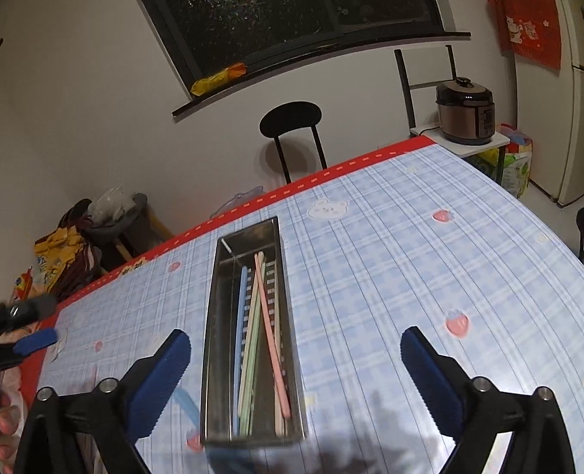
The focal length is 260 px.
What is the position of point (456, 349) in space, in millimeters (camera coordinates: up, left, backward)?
(-102, -153, -193)

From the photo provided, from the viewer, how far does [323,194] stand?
0.447 meters

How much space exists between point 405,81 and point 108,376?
152.5cm

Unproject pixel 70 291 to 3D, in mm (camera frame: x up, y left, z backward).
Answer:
(-179, 798, -680)

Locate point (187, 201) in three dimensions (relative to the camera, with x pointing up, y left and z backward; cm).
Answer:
(18.1, 52.2, -124.3)

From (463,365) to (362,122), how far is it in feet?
4.009

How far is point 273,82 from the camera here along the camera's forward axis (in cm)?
100.0

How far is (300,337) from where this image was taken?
0.876 ft

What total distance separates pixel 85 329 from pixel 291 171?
107.4cm

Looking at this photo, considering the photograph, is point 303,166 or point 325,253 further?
point 303,166

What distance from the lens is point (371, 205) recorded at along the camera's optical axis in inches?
15.03

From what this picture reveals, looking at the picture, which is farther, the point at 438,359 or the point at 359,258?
the point at 359,258

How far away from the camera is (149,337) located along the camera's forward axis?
13.50 inches

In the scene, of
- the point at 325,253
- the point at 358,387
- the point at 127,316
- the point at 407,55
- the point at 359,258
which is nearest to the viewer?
the point at 358,387

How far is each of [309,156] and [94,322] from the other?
1098 millimetres

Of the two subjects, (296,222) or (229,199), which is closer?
(296,222)

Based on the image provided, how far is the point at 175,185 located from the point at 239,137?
1.271 ft

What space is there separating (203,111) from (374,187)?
0.923 m

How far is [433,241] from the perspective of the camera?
0.963ft

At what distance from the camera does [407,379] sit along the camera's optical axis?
0.194 meters

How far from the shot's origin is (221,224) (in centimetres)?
49.9

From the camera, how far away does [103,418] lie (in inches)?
1.73

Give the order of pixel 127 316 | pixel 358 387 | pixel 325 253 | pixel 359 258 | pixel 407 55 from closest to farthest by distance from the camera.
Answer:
pixel 358 387, pixel 359 258, pixel 325 253, pixel 127 316, pixel 407 55
